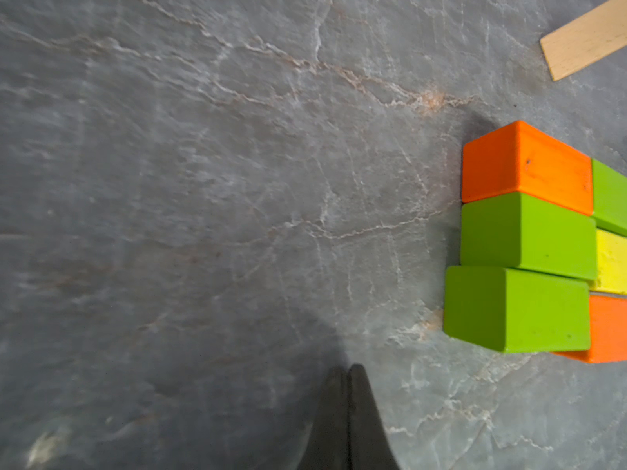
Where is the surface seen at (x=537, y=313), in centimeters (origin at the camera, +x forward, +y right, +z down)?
(9.7, 8.9, 2.9)

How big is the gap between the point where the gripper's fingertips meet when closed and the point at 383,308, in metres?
0.031

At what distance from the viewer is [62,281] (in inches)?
3.04

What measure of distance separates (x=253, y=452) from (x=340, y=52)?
144 millimetres

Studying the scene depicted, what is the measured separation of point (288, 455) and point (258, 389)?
0.024 metres

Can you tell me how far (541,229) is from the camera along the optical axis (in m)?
0.102

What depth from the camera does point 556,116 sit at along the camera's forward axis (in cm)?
16.5

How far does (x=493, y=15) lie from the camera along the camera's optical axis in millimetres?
149

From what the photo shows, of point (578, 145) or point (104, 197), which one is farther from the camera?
point (578, 145)

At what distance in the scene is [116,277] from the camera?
0.081 m

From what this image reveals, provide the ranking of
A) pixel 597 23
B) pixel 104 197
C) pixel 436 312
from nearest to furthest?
1. pixel 104 197
2. pixel 436 312
3. pixel 597 23

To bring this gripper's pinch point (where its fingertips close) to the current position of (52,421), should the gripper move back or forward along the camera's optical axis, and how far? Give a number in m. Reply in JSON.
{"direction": "back", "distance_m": 0.021}

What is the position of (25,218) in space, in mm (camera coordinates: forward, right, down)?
(76, -74, -4)

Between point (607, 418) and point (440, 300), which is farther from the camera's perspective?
point (607, 418)

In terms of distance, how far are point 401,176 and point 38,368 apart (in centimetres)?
13.0

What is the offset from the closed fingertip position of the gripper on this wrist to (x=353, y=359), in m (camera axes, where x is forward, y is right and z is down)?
(0.007, 0.006, -0.004)

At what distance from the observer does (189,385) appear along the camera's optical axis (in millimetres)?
84

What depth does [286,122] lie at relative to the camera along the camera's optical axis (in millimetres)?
101

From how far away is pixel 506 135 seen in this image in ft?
0.353

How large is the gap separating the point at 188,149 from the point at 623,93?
34.9 centimetres

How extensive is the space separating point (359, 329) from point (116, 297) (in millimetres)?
79

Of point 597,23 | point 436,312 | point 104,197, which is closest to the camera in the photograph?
point 104,197

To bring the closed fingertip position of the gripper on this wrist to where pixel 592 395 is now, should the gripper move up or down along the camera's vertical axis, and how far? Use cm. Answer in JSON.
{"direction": "down", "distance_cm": 4.8}

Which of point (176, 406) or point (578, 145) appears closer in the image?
point (176, 406)

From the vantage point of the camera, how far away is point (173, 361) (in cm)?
8.3

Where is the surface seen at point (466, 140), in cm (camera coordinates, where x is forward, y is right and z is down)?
(13.2, 8.1, -4.7)

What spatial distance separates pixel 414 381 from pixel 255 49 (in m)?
0.139
